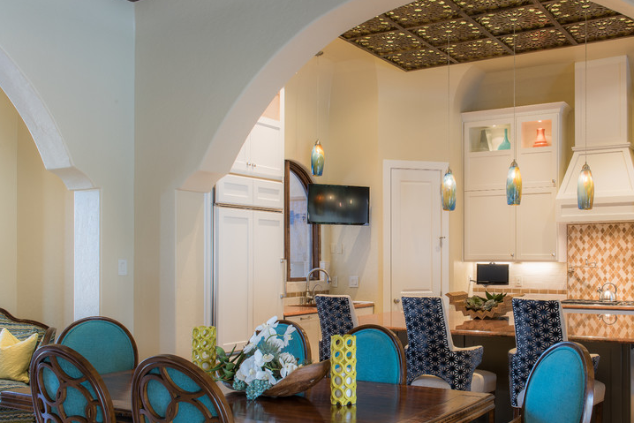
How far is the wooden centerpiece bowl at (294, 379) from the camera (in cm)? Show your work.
Edges: (273, 397), (328, 360)
Actual size ≈ 25.5 cm
Size in the image = √((328 - 273)² + (397 - 360)²) = 66 px
Focal length ≈ 690 px
Depth = focal length · actual size / size in the image = 690 · 25.5 / 66 = 266.6 cm
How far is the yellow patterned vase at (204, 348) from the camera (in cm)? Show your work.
Edges: (203, 325), (203, 370)
Actual size ≈ 18.6 cm
Size in the image = 370 - 325 = 45 px
Depth = focal length · actual size / size in the image = 690 · 18.6 / 45 = 285.2 cm
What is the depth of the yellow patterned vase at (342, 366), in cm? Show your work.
Edges: (343, 335), (343, 406)
Actual size ≈ 26.8 cm
Size in the image = 406 - 335 = 71 px
Depth = focal length · actual size / size in the image = 690 · 26.8 / 71 = 260.5 cm
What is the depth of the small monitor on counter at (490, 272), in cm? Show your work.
Edges: (476, 274), (509, 274)
Actual size ≈ 35.6 cm
Size in the image = 509 - 476 = 33 px
Depth = focal length · actual size / size in the image = 690 · 35.6 / 33 = 744.4 cm
